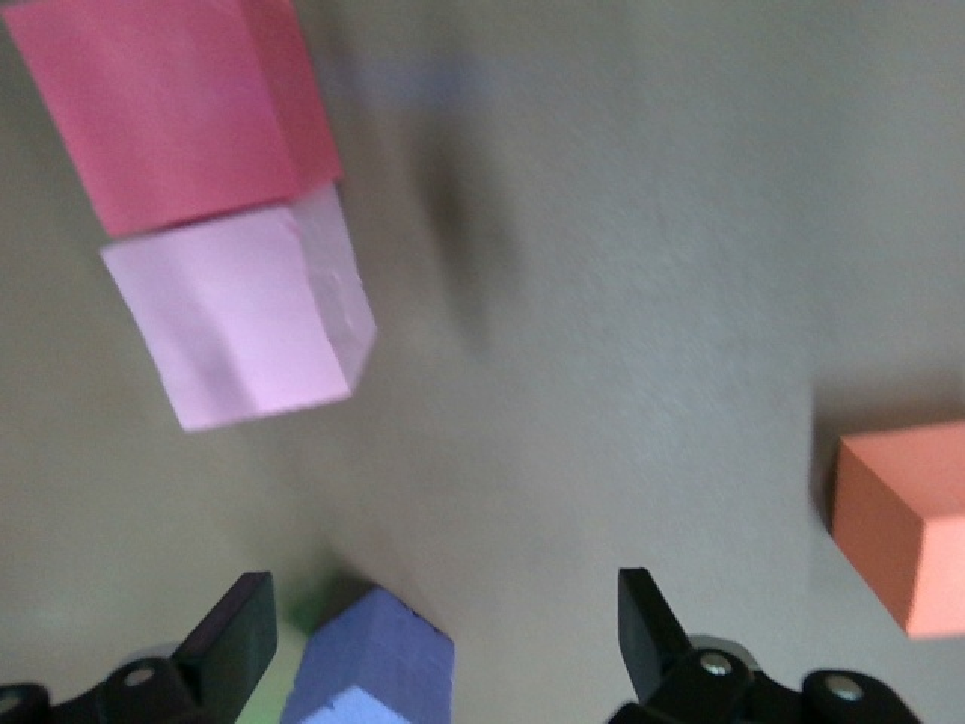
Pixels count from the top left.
The TCP must translate sideways to align with the orange block at (899, 498), by 6.7 in to the right.
To aim the arm at the pink block at (249, 305), jog it 2.2 in to the left and 3.0 in up.
Projected onto the approach axis, the distance from the fingertips to the pink block at (249, 305) comes to 0.4 in.
Along where the gripper points, the separation between its tips and the orange block at (899, 498) is 2.2 in.
